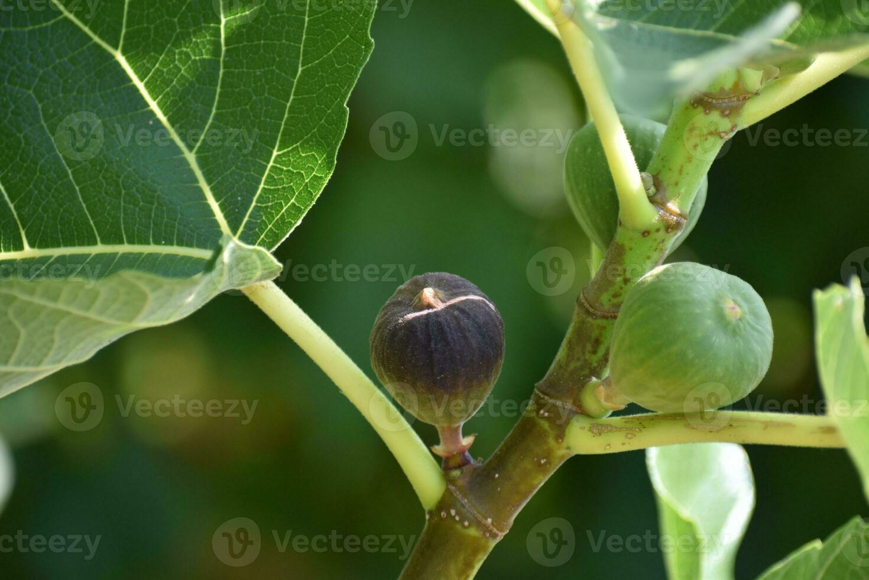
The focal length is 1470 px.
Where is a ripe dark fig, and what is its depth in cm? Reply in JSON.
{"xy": [440, 354], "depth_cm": 39.7}
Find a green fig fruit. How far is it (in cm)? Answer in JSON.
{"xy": [690, 340], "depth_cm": 35.9}
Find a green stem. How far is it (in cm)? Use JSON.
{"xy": [700, 431], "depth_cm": 36.5}
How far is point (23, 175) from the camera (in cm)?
40.1
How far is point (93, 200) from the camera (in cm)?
40.9
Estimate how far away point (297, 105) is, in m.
0.41
